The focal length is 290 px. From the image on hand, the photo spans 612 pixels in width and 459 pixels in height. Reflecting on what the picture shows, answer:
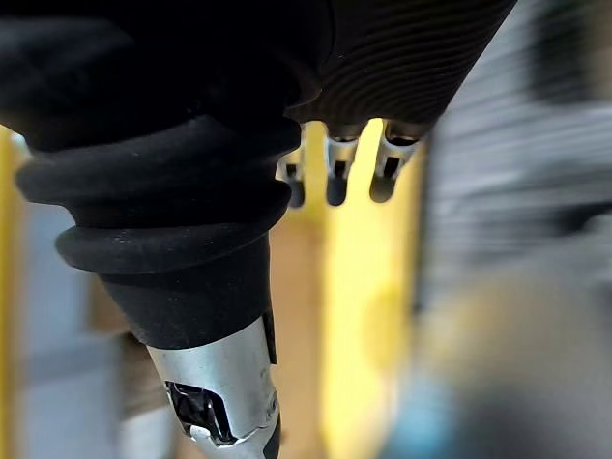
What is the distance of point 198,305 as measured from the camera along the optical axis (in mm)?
70

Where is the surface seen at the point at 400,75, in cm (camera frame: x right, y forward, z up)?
(2.5, 8.1, 4.1)

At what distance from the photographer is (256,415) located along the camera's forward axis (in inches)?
3.43

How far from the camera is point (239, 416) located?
0.08m

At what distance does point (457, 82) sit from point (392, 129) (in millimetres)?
38

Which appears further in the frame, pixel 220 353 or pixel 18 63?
pixel 220 353

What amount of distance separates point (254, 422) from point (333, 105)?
101 mm

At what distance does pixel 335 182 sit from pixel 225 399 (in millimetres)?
141

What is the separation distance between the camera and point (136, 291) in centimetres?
6.5

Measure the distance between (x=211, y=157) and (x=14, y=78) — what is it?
0.094ft

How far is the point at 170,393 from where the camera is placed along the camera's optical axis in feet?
0.26

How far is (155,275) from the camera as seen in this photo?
0.06m

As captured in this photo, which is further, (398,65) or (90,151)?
(398,65)

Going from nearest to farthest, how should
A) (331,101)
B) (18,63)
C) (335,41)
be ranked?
(18,63) < (335,41) < (331,101)

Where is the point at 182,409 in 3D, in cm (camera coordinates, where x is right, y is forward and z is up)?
(-3.4, 7.8, -5.0)

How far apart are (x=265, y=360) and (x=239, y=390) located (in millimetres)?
12

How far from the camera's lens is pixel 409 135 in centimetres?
12.7

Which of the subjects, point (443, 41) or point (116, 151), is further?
point (443, 41)

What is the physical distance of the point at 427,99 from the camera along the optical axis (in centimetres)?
9.4

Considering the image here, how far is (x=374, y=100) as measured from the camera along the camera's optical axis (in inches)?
3.59

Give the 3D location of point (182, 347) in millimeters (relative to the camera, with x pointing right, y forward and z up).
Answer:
(-32, 73, -30)

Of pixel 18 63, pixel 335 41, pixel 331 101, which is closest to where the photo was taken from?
pixel 18 63
